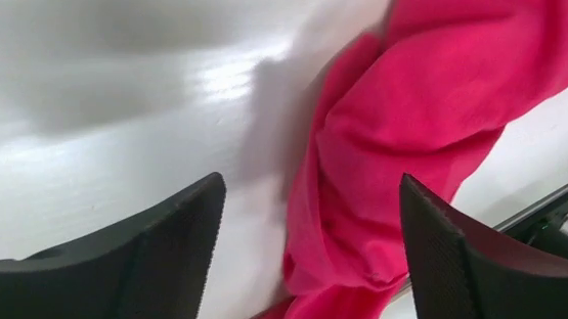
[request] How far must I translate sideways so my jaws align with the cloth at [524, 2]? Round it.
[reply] right by 11 cm
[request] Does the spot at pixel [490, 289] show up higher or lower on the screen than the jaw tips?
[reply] lower
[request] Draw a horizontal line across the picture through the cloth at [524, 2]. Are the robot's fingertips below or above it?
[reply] below
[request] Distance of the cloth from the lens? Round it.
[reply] 21 cm
